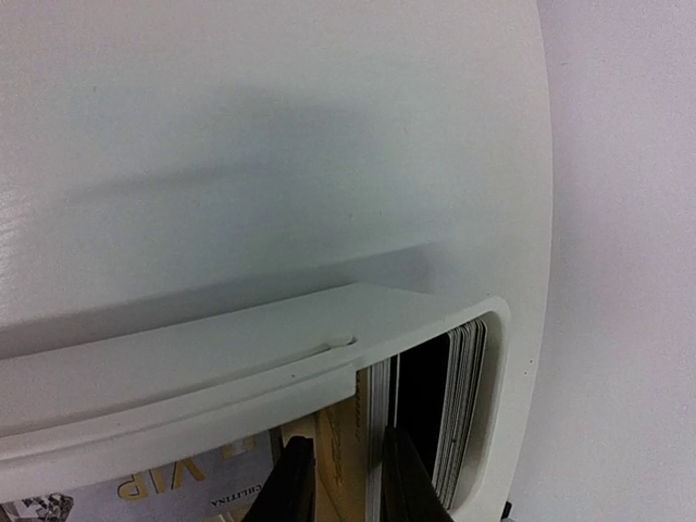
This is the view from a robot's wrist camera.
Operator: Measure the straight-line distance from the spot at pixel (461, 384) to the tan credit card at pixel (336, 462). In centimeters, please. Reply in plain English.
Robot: The straight-line distance between the spot at pixel (461, 384) and the tan credit card at pixel (336, 462) is 4.6 cm.
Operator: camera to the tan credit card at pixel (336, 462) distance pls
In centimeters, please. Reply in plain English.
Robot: Measured from the camera, the tan credit card at pixel (336, 462) is 10.1 cm away.
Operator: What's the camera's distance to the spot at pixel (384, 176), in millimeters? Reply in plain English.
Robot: The spot at pixel (384, 176) appears at a camera distance of 151 mm.
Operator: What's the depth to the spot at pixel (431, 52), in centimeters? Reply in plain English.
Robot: The spot at pixel (431, 52) lies at roughly 15.8 cm from the camera.
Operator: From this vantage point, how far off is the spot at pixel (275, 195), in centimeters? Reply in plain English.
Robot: From the lens, the spot at pixel (275, 195) is about 12.3 cm away.
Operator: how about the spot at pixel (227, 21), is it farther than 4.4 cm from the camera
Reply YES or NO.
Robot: YES
